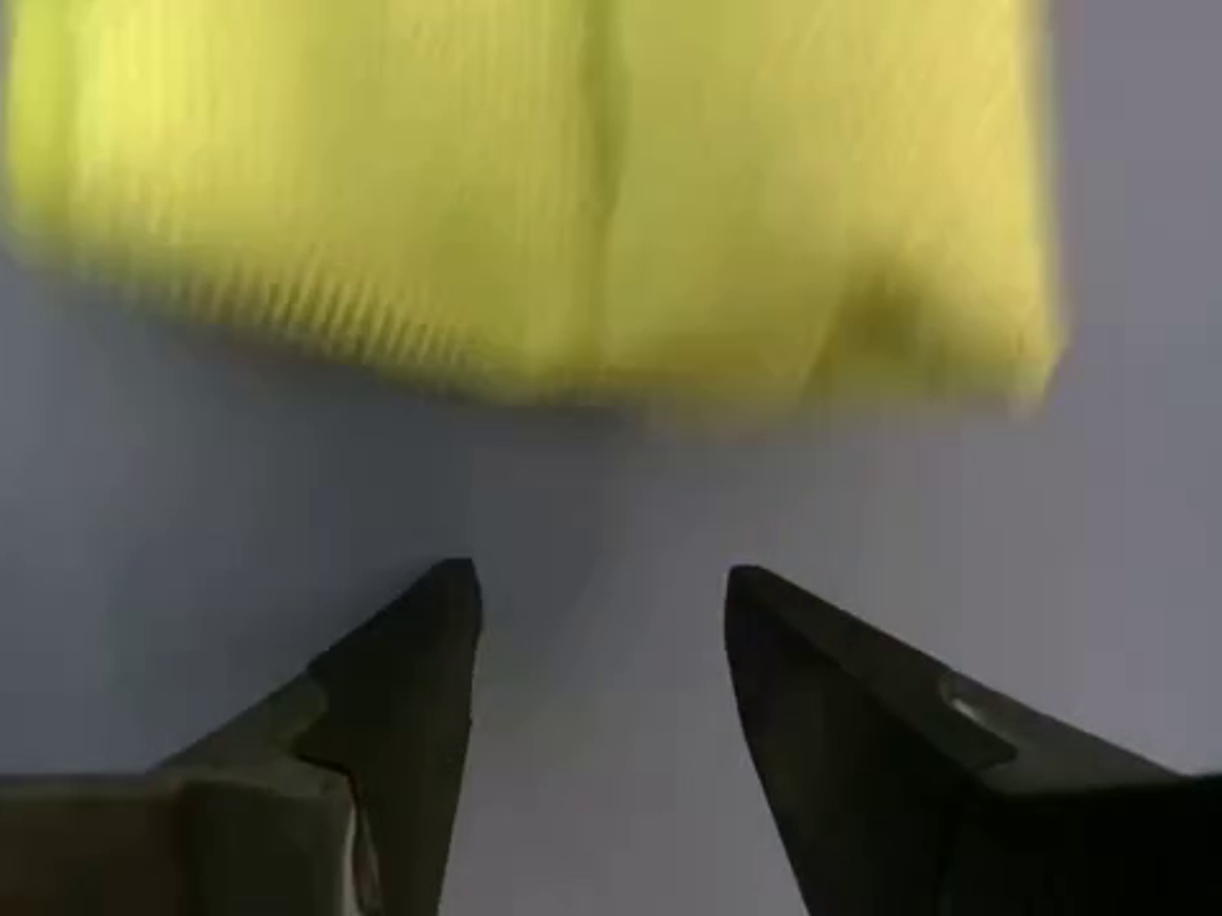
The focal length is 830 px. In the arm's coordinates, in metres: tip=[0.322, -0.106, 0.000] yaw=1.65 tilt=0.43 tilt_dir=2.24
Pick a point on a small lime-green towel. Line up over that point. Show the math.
Small lime-green towel: pixel (684, 200)
Going straight down, the gripper lands at: (596, 609)
Gap right in the image ≈ -0.001 m
Gap up in the image ≈ 0.049 m
Image right, in the arm's axes = (cos(yaw), sin(yaw)) = (cos(1.65), sin(1.65)) = (-0.079, 0.997)
Image up, in the arm's axes = (-sin(yaw), cos(yaw)) = (-0.997, -0.079)
Move = gap right · image right + gap up · image up = -0.001 · (-0.079, 0.997) + 0.049 · (-0.997, -0.079) = (-0.049, -0.005) m
Target = tip + move = (0.322, -0.106) + (-0.049, -0.005) = (0.273, -0.111) m
Distance to move = √((-0.049)² + (-0.005)²) = 0.049 m
Lined up before the move (within 0.02 m)? 0.049 ≥ 0.02, so no
